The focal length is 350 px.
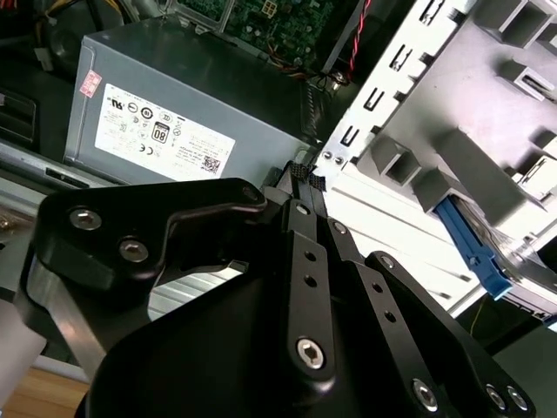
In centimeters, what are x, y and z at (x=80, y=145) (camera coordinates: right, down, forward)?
(-12.0, -3.8, 20.9)

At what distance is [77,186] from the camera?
0.706ft

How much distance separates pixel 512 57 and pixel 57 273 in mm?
379

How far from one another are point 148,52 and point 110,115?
0.042 meters

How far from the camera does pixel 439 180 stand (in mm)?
357

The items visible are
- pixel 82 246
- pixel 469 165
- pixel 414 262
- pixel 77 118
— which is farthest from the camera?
pixel 414 262

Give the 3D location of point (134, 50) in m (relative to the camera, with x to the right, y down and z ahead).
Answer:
(-0.079, -0.087, 0.190)

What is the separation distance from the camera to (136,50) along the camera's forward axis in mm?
191

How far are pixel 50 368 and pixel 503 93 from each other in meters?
0.860

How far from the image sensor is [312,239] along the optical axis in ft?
0.358

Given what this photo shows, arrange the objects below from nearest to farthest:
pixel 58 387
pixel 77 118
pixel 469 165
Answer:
pixel 77 118 → pixel 469 165 → pixel 58 387

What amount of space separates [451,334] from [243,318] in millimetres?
58

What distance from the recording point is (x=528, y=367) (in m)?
1.568

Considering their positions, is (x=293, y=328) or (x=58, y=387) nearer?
(x=293, y=328)

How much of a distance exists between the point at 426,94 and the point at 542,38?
0.315 ft

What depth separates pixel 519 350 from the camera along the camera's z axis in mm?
1624

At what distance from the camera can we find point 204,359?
0.203 feet

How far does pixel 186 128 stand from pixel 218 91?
28 millimetres

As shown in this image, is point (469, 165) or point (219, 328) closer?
point (219, 328)

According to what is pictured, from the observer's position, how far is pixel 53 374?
65.9 cm

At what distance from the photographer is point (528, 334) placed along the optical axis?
160.0 cm

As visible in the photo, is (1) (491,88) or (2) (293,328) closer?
(2) (293,328)

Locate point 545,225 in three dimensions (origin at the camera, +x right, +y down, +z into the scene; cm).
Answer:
(32.4, 2.2, 41.1)
